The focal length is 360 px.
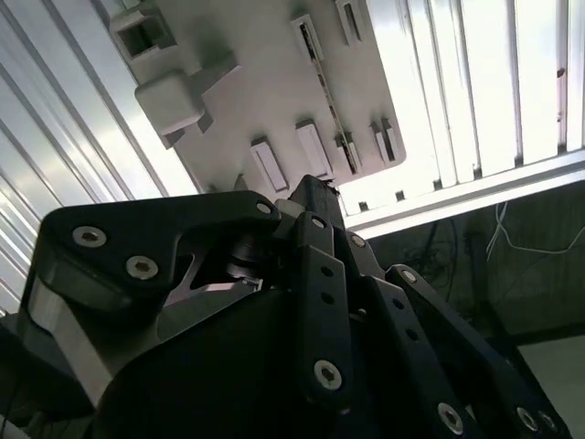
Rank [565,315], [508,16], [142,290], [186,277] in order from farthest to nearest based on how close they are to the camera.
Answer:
[565,315]
[508,16]
[186,277]
[142,290]

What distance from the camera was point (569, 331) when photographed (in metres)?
1.59

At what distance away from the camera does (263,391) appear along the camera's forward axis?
2.51 inches

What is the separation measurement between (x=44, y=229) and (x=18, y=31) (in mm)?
353

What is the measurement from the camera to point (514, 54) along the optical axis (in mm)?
308

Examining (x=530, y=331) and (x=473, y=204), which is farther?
(x=530, y=331)

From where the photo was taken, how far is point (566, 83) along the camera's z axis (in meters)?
0.32

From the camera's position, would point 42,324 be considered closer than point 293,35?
Yes

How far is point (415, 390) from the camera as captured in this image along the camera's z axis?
0.07 m

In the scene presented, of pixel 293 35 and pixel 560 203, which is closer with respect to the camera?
pixel 293 35

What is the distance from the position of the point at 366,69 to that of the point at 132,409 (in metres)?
0.32

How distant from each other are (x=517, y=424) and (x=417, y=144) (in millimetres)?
310

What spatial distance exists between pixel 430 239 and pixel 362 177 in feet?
3.61

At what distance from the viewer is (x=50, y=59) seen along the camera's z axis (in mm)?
326

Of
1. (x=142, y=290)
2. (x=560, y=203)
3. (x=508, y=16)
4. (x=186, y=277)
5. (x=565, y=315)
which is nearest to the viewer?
(x=142, y=290)

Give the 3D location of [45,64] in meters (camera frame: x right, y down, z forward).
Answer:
(-0.226, -0.140, 0.328)

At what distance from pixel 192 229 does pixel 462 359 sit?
7.8 centimetres

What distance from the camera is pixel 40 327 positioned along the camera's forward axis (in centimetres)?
7.8

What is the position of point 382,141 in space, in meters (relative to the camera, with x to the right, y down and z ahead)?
(0.082, -0.068, 0.324)

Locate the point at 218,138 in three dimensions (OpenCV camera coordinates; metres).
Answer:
(-0.070, -0.077, 0.351)

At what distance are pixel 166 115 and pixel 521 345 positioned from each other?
1933 mm

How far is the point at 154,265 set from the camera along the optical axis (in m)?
0.07

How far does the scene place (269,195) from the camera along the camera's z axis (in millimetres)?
381
